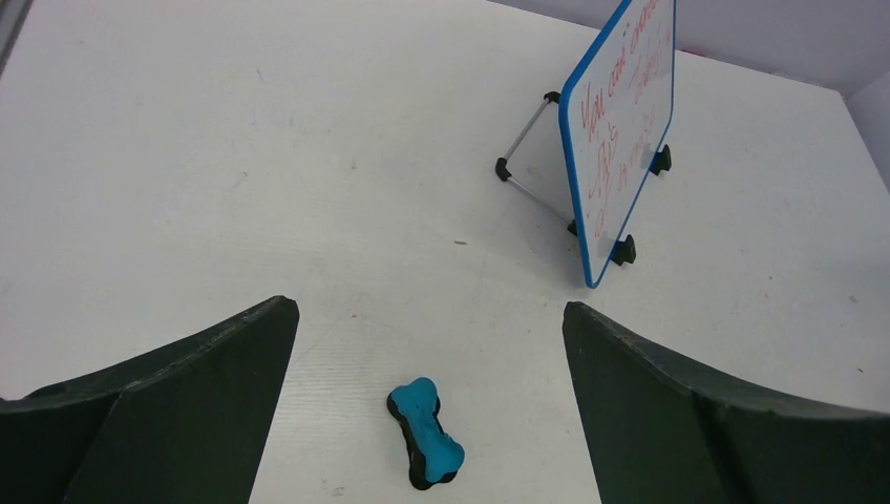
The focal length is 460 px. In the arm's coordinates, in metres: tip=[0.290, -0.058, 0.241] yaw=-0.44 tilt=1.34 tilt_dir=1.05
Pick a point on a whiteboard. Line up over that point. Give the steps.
Whiteboard: pixel (616, 100)
Where the gripper would land: (345, 402)
Error right in the picture ≈ 0.186 m
Error up in the picture ≈ 0.234 m
Picture right, in the arm's axes = (cos(yaw), sin(yaw)) = (cos(-0.44), sin(-0.44)) = (0.905, -0.426)
Picture up, in the arm's axes = (-sin(yaw), cos(yaw)) = (0.426, 0.905)
Move = error right × picture right + error up × picture up = 0.186 × (0.905, -0.426) + 0.234 × (0.426, 0.905) = (0.268, 0.133) m
Goal = tip + move = (0.290, -0.058) + (0.268, 0.133) = (0.558, 0.075) m
Distance to move = √(0.268² + 0.133²) = 0.299 m
Lined up to begin with (within 0.02 m)? 0.299 ≥ 0.02, so no
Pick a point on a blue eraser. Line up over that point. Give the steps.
Blue eraser: pixel (412, 401)
Where the gripper would land: (345, 402)
Error right in the picture ≈ 0.047 m
Error up in the picture ≈ 0.000 m
Picture right, in the arm's axes = (cos(yaw), sin(yaw)) = (cos(-0.44), sin(-0.44)) = (0.905, -0.426)
Picture up, in the arm's axes = (-sin(yaw), cos(yaw)) = (0.426, 0.905)
Move = error right × picture right + error up × picture up = 0.047 × (0.905, -0.426) + 0.000 × (0.426, 0.905) = (0.043, -0.020) m
Goal = tip + move = (0.290, -0.058) + (0.043, -0.020) = (0.333, -0.078) m
Distance to move = √(0.043² + (-0.020)²) = 0.047 m
Lined up to begin with (within 0.02 m)? 0.047 ≥ 0.02, so no
